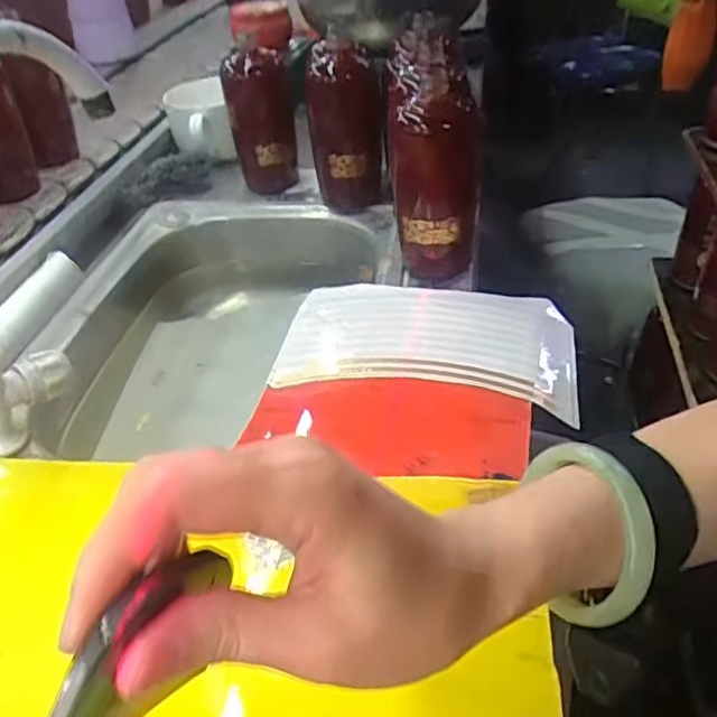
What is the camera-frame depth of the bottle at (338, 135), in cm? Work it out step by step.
Edges: (337, 37), (350, 213)
Physical span across the view ≈ 21.1 cm
Apparent span = sqrt((350 - 337)^2 + (213 - 37)^2) = 176 px
Focal length ≈ 650 px
Depth = focal length * physical span / apparent span = 650 * 21.1 / 176 = 77.9 cm
